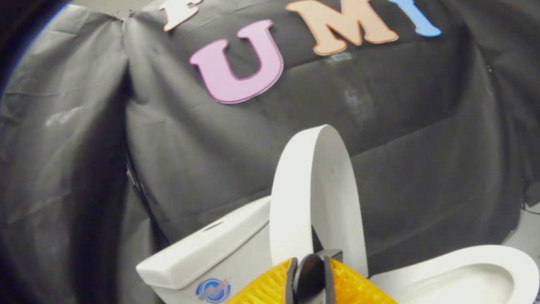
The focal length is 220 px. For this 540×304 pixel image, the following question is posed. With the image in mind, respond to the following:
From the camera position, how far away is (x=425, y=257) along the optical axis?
54.5 cm

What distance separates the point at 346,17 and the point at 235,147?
634mm

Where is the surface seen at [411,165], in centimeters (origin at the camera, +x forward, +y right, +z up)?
(58.5, 44.5, -4.1)

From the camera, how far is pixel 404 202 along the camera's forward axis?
0.578 meters

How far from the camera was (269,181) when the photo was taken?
628 millimetres

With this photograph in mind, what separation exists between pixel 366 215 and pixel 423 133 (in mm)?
373

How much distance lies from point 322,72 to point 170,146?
53.9 centimetres

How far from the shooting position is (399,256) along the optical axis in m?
0.560

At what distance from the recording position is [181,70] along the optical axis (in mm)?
684

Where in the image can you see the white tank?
[203,247]

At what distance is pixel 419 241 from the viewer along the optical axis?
556mm

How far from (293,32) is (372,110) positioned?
0.395 m

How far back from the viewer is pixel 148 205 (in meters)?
0.622

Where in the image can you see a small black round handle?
(308, 280)

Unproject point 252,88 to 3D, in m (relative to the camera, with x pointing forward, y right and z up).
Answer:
(0.643, -0.060, 0.222)

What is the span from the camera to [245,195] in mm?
631
